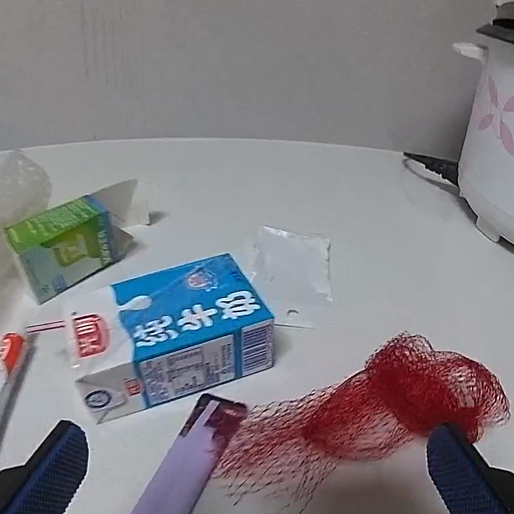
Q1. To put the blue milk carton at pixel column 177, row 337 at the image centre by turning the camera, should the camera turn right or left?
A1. left

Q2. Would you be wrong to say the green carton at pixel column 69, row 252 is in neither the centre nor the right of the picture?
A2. no

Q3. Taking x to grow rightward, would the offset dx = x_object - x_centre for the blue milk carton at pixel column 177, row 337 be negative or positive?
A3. negative

